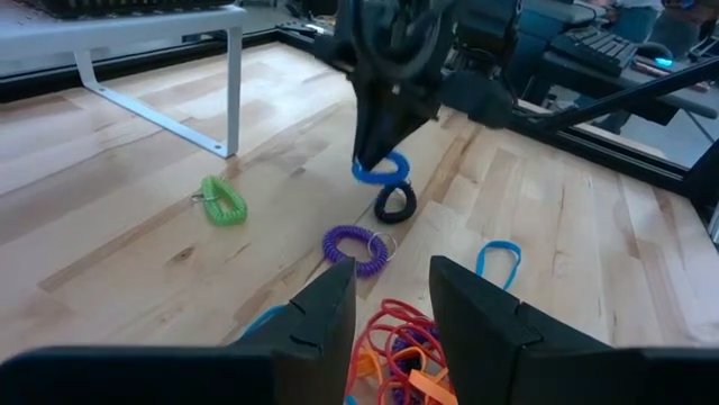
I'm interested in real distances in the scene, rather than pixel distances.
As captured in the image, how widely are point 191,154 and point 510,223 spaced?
1.084ft

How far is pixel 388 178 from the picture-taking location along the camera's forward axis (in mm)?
357

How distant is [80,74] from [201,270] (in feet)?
1.052

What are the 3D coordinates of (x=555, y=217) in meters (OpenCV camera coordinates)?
(0.216, 0.013, 0.406)

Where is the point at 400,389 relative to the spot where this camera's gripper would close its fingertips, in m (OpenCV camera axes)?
(0.010, 0.080, 0.086)

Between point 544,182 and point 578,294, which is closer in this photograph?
point 578,294

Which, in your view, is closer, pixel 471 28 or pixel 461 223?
pixel 471 28

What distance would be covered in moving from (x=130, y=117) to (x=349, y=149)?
238 mm

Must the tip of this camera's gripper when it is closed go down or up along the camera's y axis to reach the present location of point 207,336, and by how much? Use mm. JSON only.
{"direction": "down", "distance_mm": 59}

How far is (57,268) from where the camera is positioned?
23.1cm

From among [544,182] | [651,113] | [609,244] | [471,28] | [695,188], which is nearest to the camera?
[471,28]

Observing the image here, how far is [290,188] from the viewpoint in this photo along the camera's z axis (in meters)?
0.347

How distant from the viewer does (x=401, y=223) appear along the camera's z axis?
34.2 centimetres

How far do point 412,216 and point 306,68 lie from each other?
1.255ft

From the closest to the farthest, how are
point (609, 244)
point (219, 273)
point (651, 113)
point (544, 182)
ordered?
point (219, 273) → point (609, 244) → point (544, 182) → point (651, 113)

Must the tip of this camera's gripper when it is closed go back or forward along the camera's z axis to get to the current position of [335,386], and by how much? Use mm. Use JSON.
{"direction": "back", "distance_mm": 39}

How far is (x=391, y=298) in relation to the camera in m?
0.270

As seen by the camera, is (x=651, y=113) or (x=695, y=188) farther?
(x=651, y=113)

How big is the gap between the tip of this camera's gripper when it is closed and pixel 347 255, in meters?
0.183

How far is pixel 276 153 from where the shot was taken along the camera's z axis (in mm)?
390

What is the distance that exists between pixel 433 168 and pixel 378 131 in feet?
0.458

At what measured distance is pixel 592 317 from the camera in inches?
11.64

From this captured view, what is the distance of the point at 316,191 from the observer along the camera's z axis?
13.87 inches

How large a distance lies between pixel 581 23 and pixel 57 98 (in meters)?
1.071

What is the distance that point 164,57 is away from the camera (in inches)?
19.89

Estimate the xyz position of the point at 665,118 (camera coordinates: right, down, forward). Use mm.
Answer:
(661, -191, 785)

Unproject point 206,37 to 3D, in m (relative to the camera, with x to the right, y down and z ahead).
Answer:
(-0.251, -0.270, 0.578)
